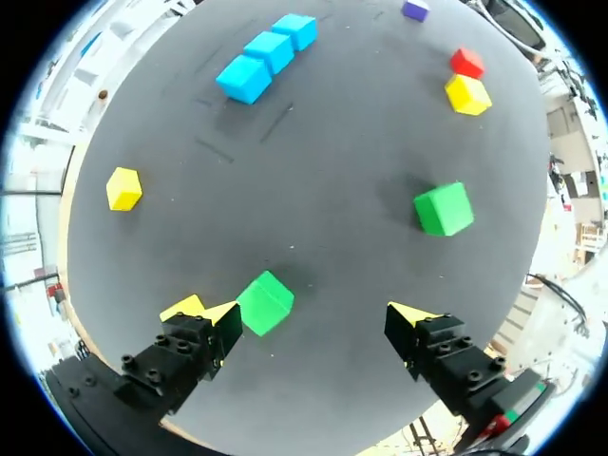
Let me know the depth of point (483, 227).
13.7 cm.
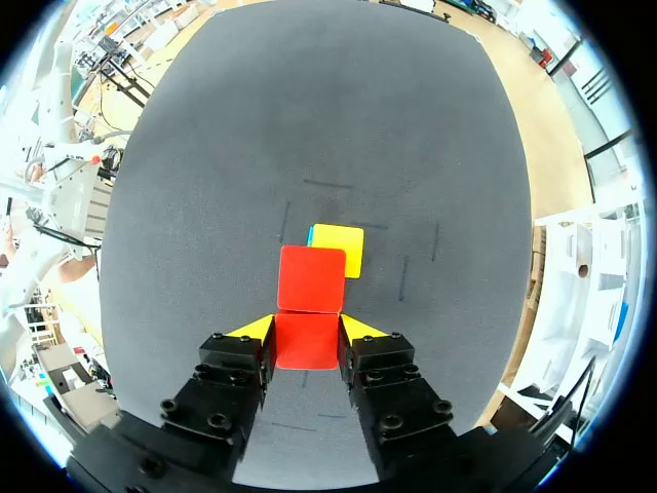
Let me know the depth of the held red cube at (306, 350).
9.6 cm.
